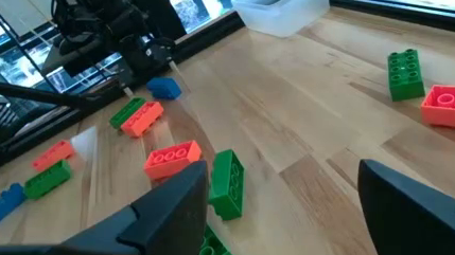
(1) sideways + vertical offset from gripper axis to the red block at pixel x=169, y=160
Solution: 110 mm to the left, 134 mm down
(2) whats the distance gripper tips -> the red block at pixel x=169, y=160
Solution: 314 mm
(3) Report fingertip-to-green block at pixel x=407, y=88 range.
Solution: 282 mm
